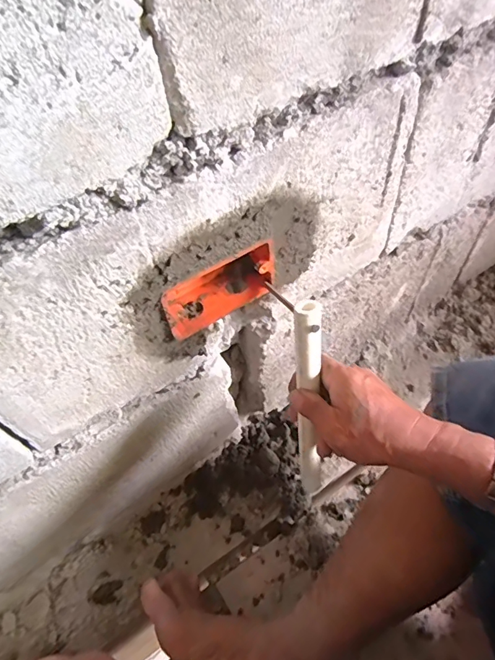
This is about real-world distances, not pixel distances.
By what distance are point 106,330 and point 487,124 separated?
41.3 cm

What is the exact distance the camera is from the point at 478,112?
1.392 ft

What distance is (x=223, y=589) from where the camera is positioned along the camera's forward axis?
0.56 m

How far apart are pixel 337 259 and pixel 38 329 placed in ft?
0.95

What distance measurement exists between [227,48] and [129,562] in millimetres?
572

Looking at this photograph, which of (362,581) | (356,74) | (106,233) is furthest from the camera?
(362,581)

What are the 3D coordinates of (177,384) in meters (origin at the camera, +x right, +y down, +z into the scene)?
(-0.069, 0.054, 0.449)

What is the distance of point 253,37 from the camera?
24.6 cm

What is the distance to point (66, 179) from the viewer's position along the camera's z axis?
237 mm

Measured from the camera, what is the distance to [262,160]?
0.31 meters

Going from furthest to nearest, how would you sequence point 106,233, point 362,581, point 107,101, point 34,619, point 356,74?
point 34,619
point 362,581
point 356,74
point 106,233
point 107,101

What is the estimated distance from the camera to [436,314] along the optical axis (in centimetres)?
74.6

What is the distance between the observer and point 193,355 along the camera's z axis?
1.366 feet

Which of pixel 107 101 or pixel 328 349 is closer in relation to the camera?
pixel 107 101

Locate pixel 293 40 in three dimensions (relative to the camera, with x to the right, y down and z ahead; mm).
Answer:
(27, -168, 261)

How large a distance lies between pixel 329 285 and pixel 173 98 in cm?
28.7

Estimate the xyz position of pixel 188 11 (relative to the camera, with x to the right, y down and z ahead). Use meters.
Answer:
(-0.029, -0.154, 0.219)

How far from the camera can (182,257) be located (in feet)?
1.07

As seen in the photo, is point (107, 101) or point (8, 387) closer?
point (107, 101)

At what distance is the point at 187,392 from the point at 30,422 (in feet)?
0.52

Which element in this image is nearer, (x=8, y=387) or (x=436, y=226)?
(x=8, y=387)

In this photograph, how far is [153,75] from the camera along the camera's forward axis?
0.23 m

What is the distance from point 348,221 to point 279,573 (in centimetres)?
43.4
